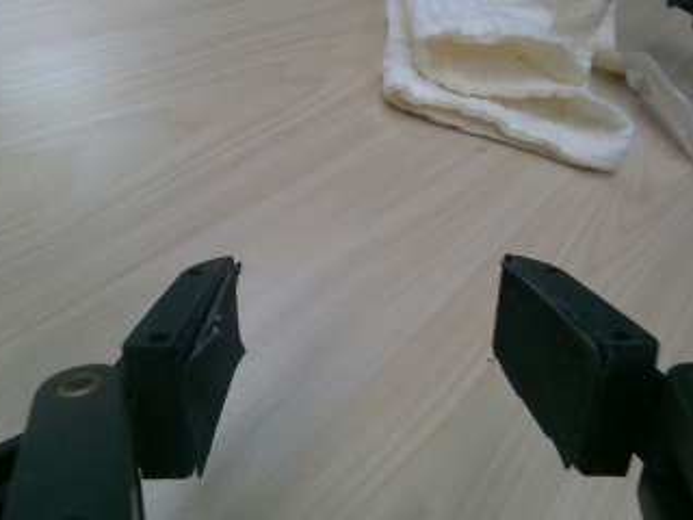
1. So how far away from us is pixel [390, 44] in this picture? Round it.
Approx. 30 cm
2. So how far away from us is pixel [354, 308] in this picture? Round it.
Approx. 18 cm
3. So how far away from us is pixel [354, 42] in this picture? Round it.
Approx. 29 cm
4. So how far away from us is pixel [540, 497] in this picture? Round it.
Approx. 16 cm
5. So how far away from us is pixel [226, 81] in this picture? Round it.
Approx. 24 cm
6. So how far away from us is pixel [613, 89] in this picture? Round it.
Approx. 34 cm
